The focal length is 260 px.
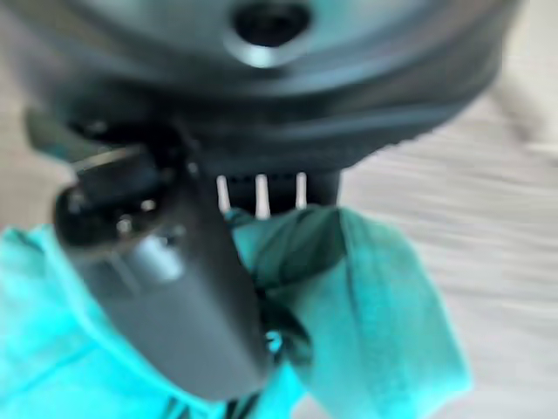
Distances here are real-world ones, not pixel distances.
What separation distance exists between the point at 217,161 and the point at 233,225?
0.04 meters

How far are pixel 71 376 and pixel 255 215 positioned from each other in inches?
2.91

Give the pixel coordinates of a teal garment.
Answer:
(383, 332)

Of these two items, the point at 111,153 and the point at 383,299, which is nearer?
the point at 111,153

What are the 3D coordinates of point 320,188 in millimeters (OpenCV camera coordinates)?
(14, -10, 89)

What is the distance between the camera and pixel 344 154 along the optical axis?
0.06 meters

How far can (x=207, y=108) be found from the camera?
5.3 cm

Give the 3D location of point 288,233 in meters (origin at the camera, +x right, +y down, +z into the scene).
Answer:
(0.003, 0.005, 0.081)

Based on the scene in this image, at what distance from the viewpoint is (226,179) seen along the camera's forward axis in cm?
8.9

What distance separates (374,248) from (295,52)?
54mm

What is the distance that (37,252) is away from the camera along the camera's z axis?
3.33 inches

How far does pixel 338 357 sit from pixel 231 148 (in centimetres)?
5.9

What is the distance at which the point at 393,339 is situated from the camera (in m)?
0.07

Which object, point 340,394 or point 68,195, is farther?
point 340,394

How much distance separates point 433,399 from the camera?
0.06m

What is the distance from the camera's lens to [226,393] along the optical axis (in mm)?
61

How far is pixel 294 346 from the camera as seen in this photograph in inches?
2.83
